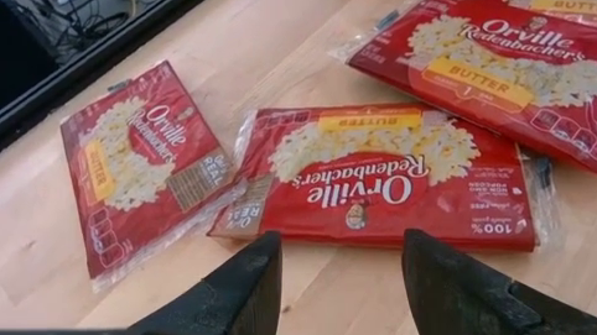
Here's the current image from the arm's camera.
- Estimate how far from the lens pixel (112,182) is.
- That's 26.6 cm.
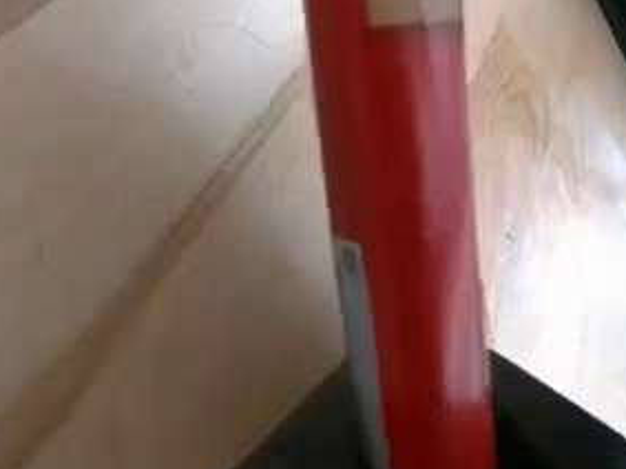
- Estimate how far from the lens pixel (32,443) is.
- That's 10.4 cm.
